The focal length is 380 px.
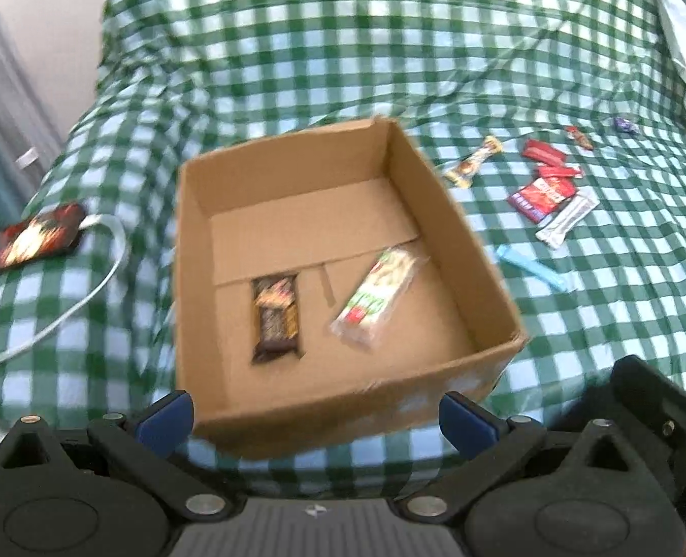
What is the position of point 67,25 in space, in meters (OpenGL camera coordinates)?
(-0.665, 0.657, -0.591)

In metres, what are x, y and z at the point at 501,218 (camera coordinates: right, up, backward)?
(0.235, 0.090, -0.521)

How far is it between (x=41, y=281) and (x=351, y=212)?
1.302 feet

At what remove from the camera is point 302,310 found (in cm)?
42.3

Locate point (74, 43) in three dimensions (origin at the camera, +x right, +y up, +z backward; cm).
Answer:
(-66.4, 62.1, -63.9)

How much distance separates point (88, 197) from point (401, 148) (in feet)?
1.333

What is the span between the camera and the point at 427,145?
624mm

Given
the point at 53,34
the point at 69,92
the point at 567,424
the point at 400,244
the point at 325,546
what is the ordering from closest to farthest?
the point at 325,546
the point at 567,424
the point at 400,244
the point at 53,34
the point at 69,92

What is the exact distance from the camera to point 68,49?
0.644 meters

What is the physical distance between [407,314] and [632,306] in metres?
0.335

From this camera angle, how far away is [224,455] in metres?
0.363

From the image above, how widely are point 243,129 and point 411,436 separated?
605mm

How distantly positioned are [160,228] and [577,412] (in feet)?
1.987

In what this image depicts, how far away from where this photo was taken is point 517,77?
0.627 meters

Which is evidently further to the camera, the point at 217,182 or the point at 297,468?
the point at 217,182

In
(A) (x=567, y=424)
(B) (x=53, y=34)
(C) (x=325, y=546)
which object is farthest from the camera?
(B) (x=53, y=34)

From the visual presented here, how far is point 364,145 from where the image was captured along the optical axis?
19.39 inches

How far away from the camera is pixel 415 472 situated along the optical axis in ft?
1.176

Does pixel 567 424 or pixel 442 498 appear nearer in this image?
pixel 442 498

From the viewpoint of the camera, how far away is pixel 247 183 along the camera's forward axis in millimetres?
494

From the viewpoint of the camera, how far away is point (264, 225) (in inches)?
19.71

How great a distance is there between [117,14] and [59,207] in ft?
1.492
